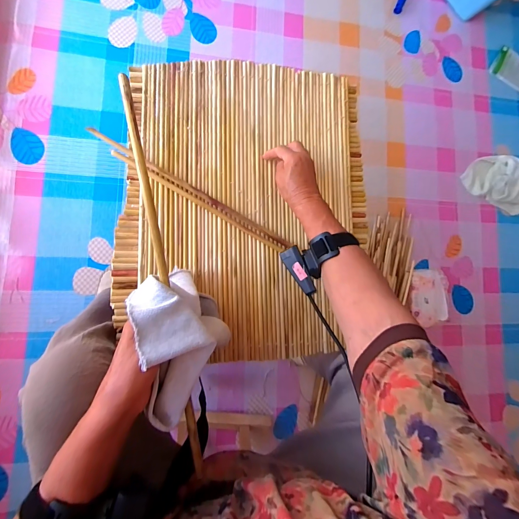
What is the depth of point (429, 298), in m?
0.766
